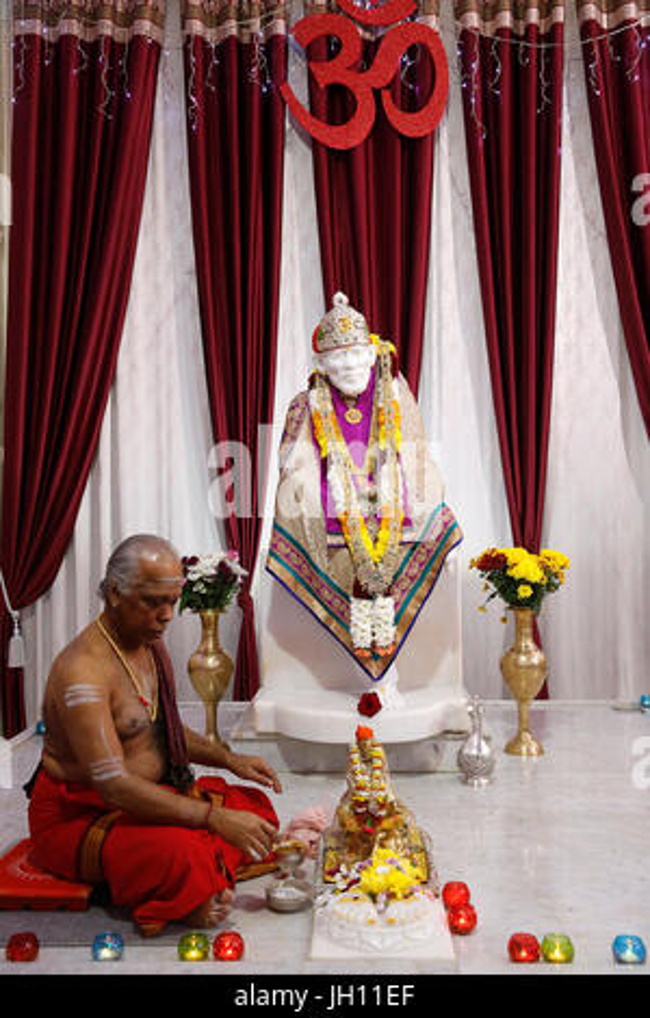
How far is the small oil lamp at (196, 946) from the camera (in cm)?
258.8
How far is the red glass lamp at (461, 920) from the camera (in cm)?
276.7
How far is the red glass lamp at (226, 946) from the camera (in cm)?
259.0
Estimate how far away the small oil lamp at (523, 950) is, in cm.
256.2
